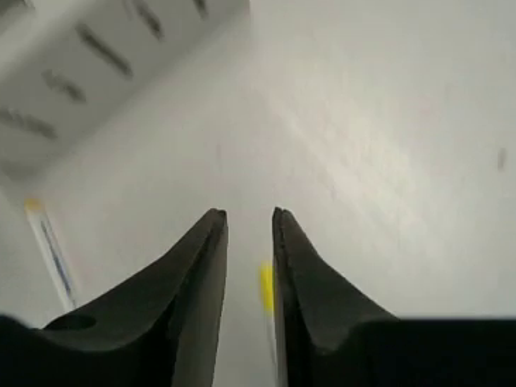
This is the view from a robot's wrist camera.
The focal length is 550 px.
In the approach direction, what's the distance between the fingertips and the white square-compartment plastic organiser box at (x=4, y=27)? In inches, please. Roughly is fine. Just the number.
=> 6
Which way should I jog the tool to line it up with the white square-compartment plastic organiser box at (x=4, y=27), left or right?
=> left
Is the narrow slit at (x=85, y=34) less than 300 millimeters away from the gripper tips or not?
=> Yes
